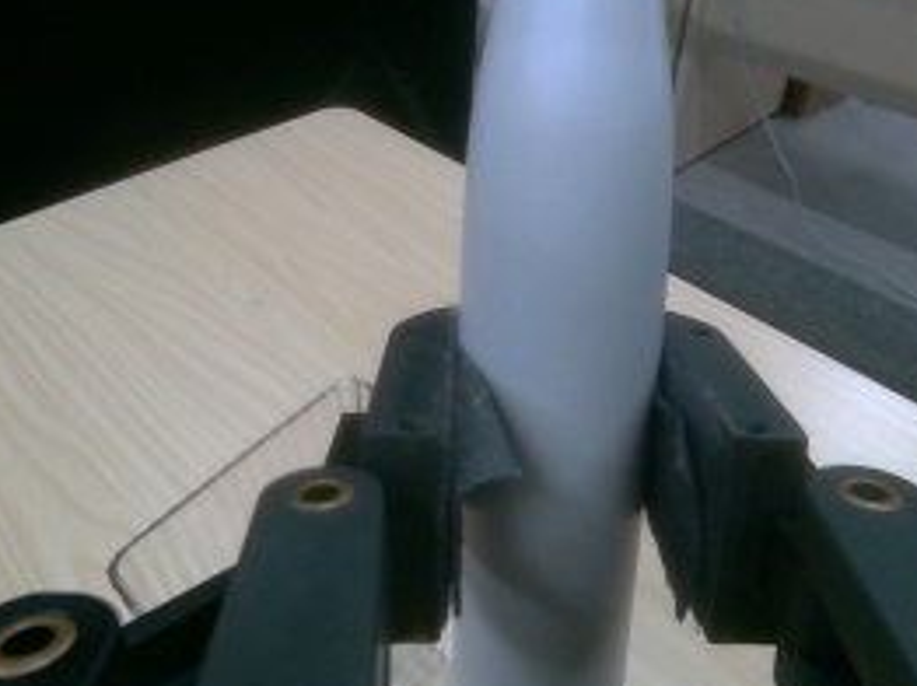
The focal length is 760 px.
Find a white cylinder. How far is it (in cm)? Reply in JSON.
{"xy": [568, 131], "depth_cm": 7.8}
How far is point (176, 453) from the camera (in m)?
0.365
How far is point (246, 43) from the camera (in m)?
0.718
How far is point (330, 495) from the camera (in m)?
0.069
